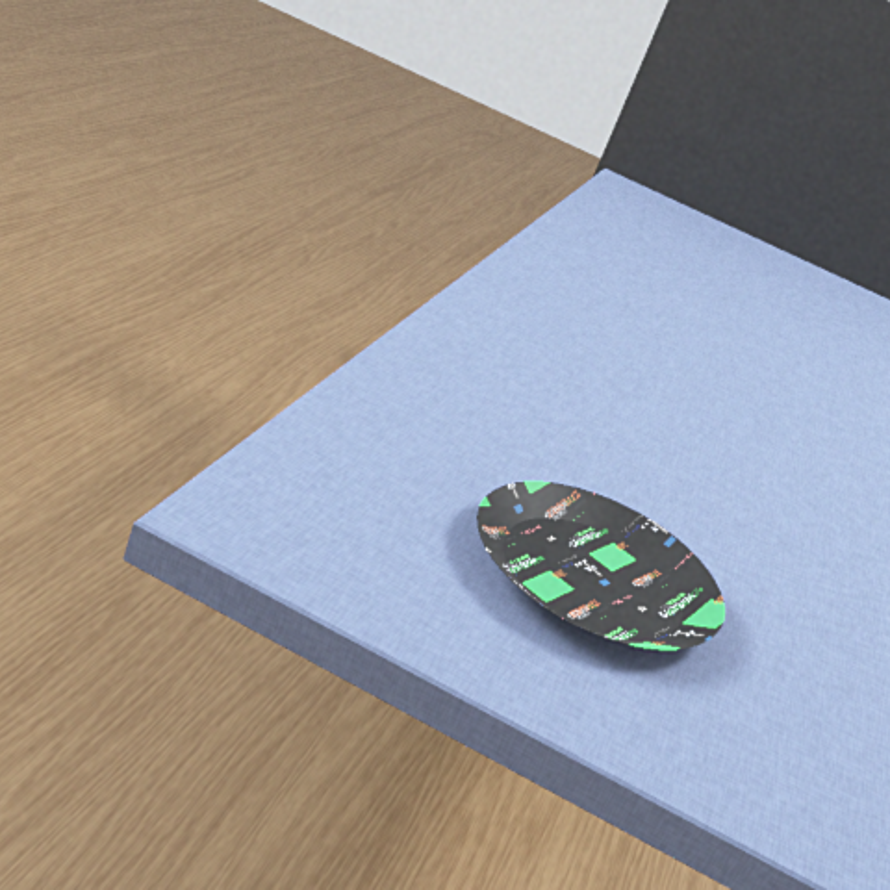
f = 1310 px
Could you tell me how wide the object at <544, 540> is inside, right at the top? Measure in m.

approx. 0.172 m

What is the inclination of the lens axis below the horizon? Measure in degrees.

approx. 27 degrees

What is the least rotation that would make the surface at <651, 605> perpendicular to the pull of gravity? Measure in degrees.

approx. 0 degrees

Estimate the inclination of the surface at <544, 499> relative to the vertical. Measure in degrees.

approx. 58 degrees

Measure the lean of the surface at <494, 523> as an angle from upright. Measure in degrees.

approx. 59 degrees

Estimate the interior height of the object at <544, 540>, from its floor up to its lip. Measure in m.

approx. 0.014 m

